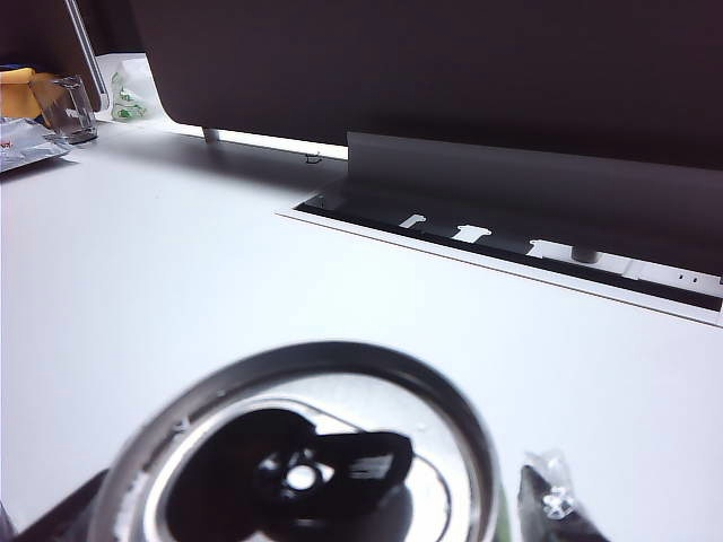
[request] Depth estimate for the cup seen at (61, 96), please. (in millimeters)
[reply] 823 millimeters
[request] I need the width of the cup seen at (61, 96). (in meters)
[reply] 0.076 meters
